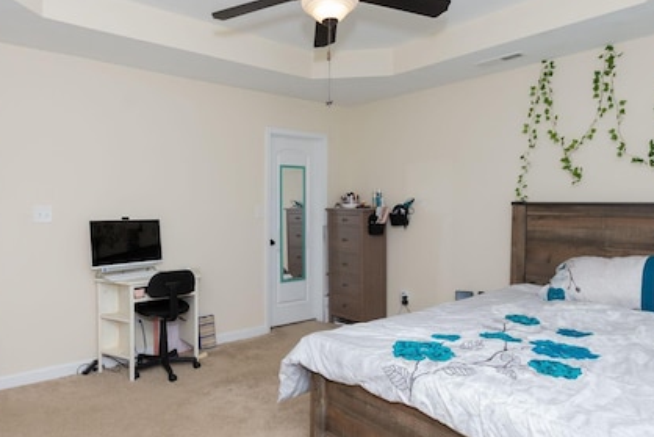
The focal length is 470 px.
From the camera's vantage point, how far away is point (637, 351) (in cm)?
218

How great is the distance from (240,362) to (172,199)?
1.52 meters

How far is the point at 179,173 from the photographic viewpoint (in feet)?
13.2

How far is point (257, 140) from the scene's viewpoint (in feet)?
15.0

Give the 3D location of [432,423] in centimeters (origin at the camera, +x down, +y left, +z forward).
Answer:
(80, -40, 188)

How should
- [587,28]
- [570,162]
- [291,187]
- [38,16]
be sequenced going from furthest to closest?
[291,187]
[570,162]
[587,28]
[38,16]

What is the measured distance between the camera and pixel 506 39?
3425 mm

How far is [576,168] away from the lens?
3.77m

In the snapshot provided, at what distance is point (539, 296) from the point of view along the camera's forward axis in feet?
10.9

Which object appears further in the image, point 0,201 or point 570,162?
point 570,162

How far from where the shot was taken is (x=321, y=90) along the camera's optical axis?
458cm

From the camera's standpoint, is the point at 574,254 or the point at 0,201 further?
the point at 574,254

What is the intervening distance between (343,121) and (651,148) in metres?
2.87

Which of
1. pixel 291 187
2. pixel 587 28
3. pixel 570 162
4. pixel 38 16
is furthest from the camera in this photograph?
pixel 291 187

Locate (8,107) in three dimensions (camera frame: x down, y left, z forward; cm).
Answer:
(-79, 227, 309)

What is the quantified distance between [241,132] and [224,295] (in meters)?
1.58

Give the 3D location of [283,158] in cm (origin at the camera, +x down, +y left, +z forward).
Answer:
(-63, 48, 493)

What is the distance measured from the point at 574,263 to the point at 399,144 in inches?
84.7

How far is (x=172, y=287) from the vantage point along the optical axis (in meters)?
3.37

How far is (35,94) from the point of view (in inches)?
126

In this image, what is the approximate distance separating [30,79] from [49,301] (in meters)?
1.65

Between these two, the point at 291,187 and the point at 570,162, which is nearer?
the point at 570,162

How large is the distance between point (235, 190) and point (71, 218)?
1.52 m
